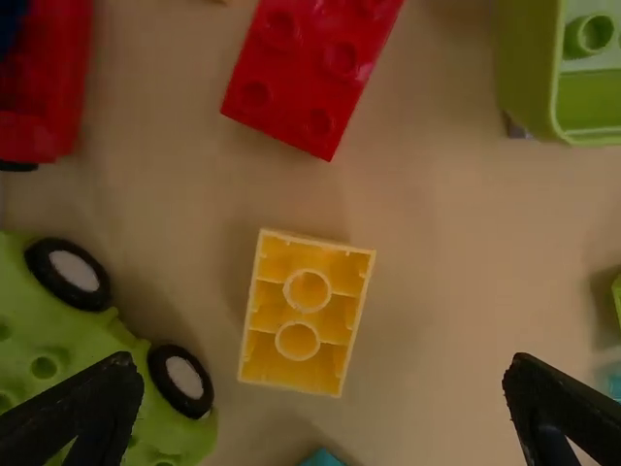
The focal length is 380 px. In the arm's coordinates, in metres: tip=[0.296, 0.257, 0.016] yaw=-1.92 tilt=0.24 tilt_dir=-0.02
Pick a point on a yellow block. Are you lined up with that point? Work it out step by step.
Yellow block: at (306, 313)
Spot straight below the gripper: (325, 339)
Error right in the image ≈ -0.006 m
Error up in the image ≈ 0.007 m
Image right, in the arm's axes = (cos(yaw), sin(yaw)) = (cos(-1.92), sin(-1.92)) = (-0.342, -0.940)
Image up, in the arm's axes = (-sin(yaw), cos(yaw)) = (0.940, -0.342)
Move = error right × image right + error up × image up = -0.006 × (-0.342, -0.940) + 0.007 × (0.940, -0.342) = (0.009, 0.003) m
Goal = tip + move = (0.296, 0.257) + (0.009, 0.003) = (0.305, 0.260) m
Distance to move = √(0.009² + 0.003²) = 0.009 m
Lined up (within 0.02 m)? 0.009 < 0.02, so yes
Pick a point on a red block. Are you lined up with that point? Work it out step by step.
Red block: at (312, 68)
Spot straight below the gripper: (325, 339)
Error right in the image ≈ -0.003 m
Error up in the image ≈ 0.075 m
Image right, in the arm's axes = (cos(yaw), sin(yaw)) = (cos(-1.92), sin(-1.92)) = (-0.342, -0.940)
Image up, in the arm's axes = (-sin(yaw), cos(yaw)) = (0.940, -0.342)
Move = error right × image right + error up × image up = -0.003 × (-0.342, -0.940) + 0.075 × (0.940, -0.342) = (0.072, -0.023) m
Goal = tip + move = (0.296, 0.257) + (0.072, -0.023) = (0.368, 0.234) m
Distance to move = √(0.072² + (-0.023)²) = 0.076 m
Lined up (within 0.02 m)? 0.076 ≥ 0.02, so no
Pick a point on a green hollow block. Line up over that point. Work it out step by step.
Green hollow block: at (534, 79)
Spot straight below the gripper: (325, 339)
Error right in the image ≈ 0.050 m
Error up in the image ≈ 0.070 m
Image right, in the arm's axes = (cos(yaw), sin(yaw)) = (cos(-1.92), sin(-1.92)) = (-0.342, -0.940)
Image up, in the arm's axes = (-sin(yaw), cos(yaw)) = (0.940, -0.342)
Move = error right × image right + error up × image up = 0.050 × (-0.342, -0.940) + 0.070 × (0.940, -0.342) = (0.049, -0.071) m
Goal = tip + move = (0.296, 0.257) + (0.049, -0.071) = (0.345, 0.186) m
Distance to move = √(0.049² + (-0.071)²) = 0.086 m
Lined up already (within 0.02 m)? 0.086 ≥ 0.02, so no
